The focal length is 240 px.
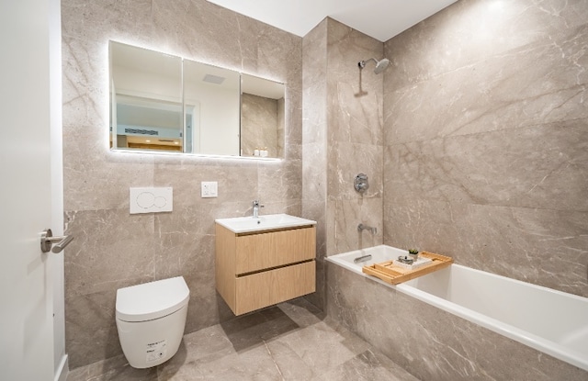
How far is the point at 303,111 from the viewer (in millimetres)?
2344

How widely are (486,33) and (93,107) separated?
271 centimetres

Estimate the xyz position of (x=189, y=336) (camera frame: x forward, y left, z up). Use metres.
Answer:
(1.80, 0.78, -1.09)

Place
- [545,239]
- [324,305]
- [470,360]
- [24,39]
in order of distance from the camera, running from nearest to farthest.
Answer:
[24,39] → [470,360] → [545,239] → [324,305]

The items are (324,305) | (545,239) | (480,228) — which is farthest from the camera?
(324,305)

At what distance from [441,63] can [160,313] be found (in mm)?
2650

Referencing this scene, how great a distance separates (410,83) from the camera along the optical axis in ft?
7.25

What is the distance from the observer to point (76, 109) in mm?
1473

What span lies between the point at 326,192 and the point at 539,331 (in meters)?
1.60

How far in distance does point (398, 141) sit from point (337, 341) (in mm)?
1795

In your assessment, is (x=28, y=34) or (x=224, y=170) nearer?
(x=28, y=34)

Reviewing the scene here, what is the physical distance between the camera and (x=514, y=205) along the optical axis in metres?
1.60

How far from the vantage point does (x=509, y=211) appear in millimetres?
1628

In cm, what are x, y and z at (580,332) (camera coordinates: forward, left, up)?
(132, -156, -78)

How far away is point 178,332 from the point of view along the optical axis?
4.46 feet

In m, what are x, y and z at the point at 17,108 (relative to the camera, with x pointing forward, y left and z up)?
(0.62, 0.71, 0.21)

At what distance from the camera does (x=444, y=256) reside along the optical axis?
1.97m

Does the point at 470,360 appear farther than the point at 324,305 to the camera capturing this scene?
No

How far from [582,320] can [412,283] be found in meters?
0.86

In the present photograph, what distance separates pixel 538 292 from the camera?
149 cm

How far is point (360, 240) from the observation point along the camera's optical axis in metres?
2.32

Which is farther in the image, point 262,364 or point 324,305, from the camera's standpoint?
point 324,305

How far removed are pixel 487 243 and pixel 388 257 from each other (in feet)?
2.74
